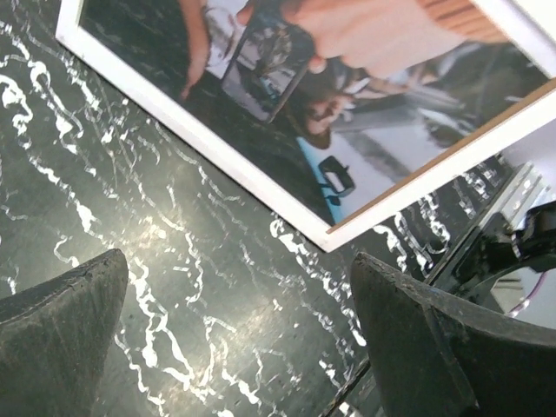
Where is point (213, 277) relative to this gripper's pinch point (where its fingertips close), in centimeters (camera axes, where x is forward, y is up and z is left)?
(28.4, -6.1, 6.0)

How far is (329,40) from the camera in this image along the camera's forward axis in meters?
0.35

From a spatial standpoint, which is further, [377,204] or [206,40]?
[377,204]

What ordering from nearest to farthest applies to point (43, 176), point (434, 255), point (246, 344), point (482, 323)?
point (482, 323) → point (43, 176) → point (246, 344) → point (434, 255)

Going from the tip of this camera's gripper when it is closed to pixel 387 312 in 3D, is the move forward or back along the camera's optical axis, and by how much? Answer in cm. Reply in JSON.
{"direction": "back", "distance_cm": 3.3}

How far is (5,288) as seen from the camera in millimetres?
329

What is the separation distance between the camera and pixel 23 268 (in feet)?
1.12

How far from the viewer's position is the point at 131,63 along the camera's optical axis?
429 millimetres

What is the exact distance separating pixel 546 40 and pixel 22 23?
52.6cm

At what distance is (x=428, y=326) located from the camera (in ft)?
0.30

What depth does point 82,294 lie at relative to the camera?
10.4 cm

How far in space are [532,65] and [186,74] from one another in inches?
12.72

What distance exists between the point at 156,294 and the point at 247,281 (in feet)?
0.36

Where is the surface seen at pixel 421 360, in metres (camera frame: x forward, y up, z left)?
(0.094, -0.037, -0.035)

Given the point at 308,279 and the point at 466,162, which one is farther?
the point at 308,279

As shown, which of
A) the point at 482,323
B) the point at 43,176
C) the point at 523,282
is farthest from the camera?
the point at 523,282

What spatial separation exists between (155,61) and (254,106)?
12.5 centimetres

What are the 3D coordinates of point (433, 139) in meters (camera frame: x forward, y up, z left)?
(0.380, 0.067, -0.150)

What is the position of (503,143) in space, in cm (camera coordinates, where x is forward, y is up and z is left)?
(35.6, 5.8, -20.2)

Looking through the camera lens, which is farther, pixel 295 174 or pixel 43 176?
pixel 295 174

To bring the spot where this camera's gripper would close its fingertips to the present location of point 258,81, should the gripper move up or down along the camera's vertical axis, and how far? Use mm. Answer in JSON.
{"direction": "up", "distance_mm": 152}

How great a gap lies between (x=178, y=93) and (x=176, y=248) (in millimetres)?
181

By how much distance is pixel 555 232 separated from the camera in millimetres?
560

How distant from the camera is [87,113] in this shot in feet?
1.38

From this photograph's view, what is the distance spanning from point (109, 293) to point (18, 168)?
1.078 ft

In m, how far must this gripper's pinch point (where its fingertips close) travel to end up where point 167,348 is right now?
0.29

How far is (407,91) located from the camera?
1.170 feet
